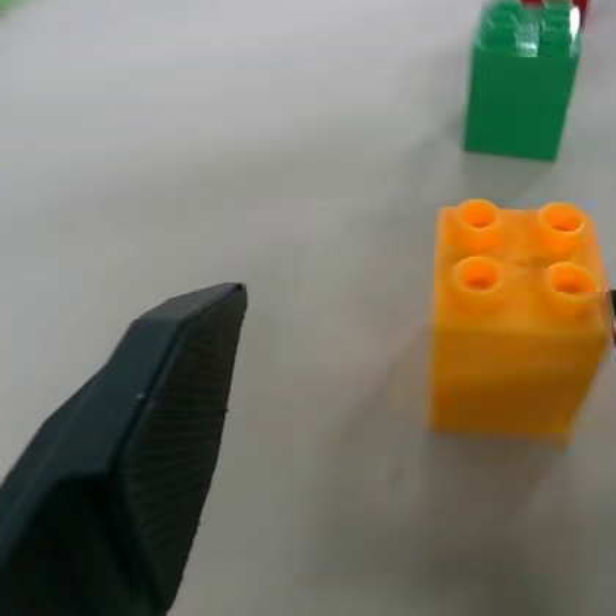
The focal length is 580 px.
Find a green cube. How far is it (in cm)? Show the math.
Position in the image: (525, 47)
Opposite edges: (514, 154), (531, 7)
Apparent size = sqrt((531 - 514)^2 + (154 - 7)^2) = 148 px
Real size: about 4.5 cm
Distance = focal length * real size / apparent size = 580 * 4.5 / 148 = 17.6 cm
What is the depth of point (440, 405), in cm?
11.7
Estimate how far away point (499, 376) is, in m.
0.11
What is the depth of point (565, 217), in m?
0.11
